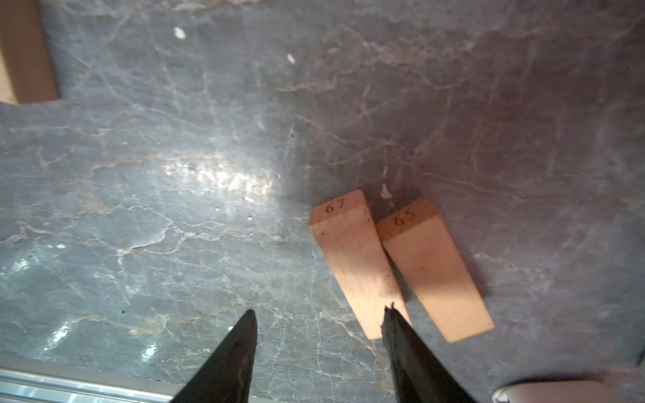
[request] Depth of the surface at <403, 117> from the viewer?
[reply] 8.7 cm
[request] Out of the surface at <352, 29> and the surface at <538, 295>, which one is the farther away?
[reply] the surface at <538, 295>
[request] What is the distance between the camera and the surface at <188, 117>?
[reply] 9.0 cm
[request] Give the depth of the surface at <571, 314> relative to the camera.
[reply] 13.1 cm
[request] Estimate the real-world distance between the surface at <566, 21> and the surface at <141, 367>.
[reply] 29.0 cm
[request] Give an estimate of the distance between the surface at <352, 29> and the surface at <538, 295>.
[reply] 15.9 cm
